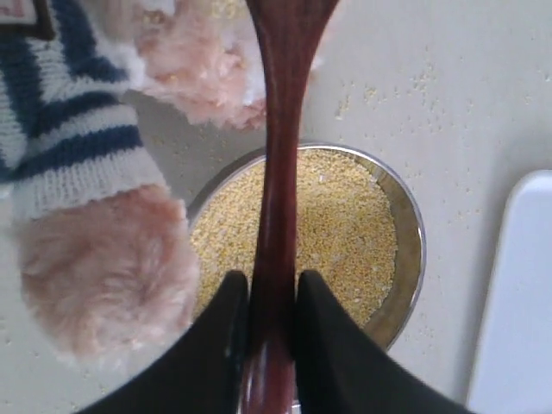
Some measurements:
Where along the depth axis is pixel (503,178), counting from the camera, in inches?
The z-distance from the camera to pixel (503,178) is 12.8in.
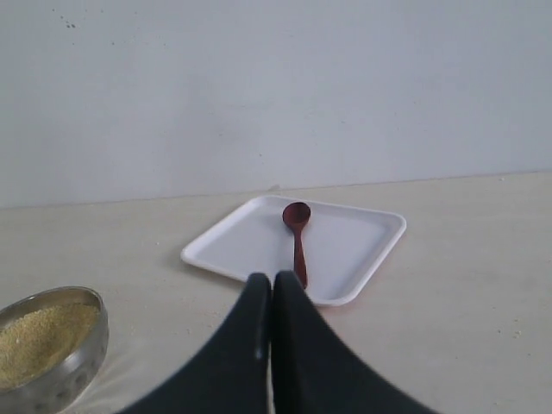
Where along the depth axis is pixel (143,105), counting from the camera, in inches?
The z-distance from the camera to pixel (143,105) is 27.5in.
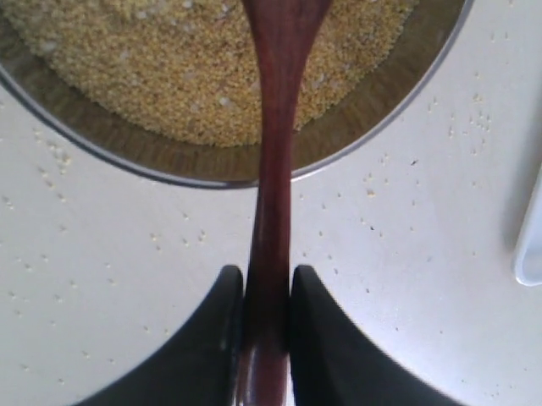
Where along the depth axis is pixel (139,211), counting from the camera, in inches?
The z-distance from the camera to pixel (139,211) is 7.5in.
